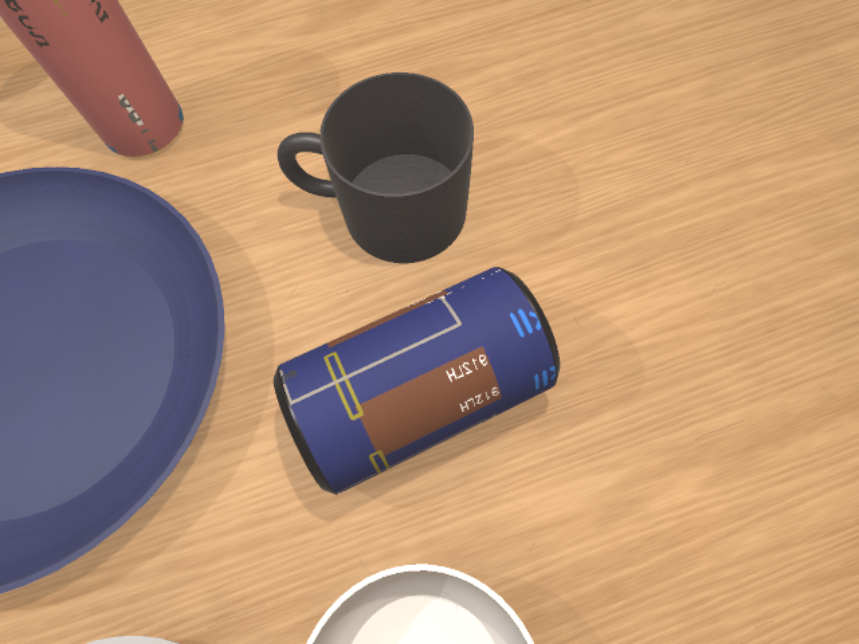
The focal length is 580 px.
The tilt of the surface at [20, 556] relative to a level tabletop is 32°.
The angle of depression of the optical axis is 68°.
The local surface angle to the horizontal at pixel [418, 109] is 89°.
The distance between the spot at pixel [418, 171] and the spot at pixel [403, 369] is 15.7 centimeters.
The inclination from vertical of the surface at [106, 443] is 90°.
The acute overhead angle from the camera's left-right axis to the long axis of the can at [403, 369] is 26°.
